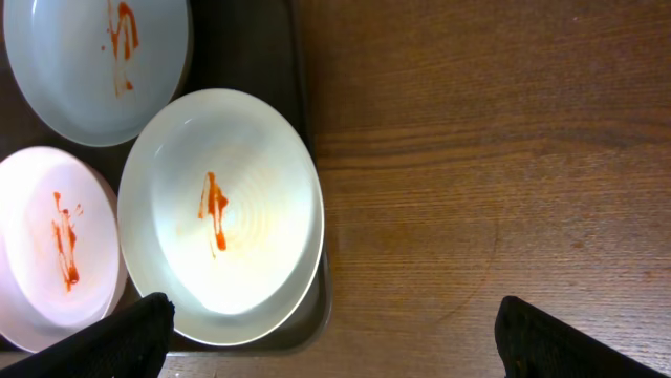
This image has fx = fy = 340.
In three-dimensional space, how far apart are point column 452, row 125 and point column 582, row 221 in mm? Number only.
99
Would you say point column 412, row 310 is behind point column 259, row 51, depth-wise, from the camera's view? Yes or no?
No.
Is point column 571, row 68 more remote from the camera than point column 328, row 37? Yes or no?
No.
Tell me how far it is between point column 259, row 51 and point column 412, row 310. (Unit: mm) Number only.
227
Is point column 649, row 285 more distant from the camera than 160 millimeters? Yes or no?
Yes.
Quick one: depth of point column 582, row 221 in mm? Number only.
209
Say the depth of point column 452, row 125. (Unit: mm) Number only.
231
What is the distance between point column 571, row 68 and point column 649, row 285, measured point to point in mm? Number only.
138
